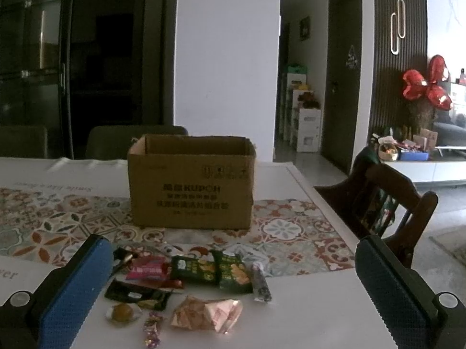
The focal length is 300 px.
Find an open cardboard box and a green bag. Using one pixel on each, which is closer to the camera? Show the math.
Open cardboard box: at (190, 182), depth ≈ 51.4 cm
Green bag: at (212, 270), depth ≈ 40.2 cm
Comparison: 40.2 < 51.4
Closer: green bag
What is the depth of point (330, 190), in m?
0.854
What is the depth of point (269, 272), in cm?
42.5
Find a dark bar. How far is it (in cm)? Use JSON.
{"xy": [133, 295], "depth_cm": 34.2}
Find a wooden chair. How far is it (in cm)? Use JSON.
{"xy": [382, 201], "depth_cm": 71.7}
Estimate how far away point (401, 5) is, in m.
2.220
